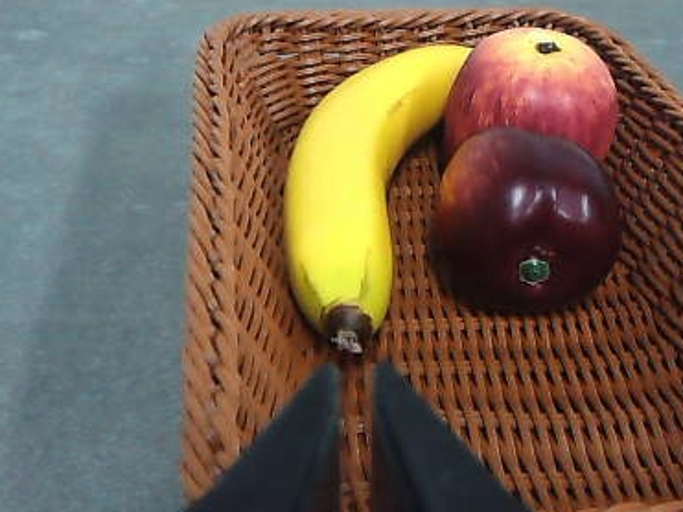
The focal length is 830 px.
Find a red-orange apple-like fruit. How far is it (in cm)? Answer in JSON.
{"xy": [531, 87], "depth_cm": 32.2}
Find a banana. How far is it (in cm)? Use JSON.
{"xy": [352, 177], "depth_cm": 29.6}
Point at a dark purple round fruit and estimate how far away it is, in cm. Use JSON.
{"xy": [527, 216], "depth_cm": 27.4}
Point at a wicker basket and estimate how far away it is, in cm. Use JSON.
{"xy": [253, 299], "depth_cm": 23.8}
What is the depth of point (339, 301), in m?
0.251
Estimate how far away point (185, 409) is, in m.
0.196
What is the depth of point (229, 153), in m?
0.281
